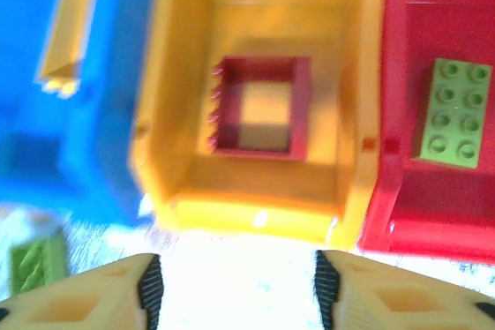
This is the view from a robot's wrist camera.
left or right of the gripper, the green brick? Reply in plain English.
Relative to my fingers, the green brick is on my right.
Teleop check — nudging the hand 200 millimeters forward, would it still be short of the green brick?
No
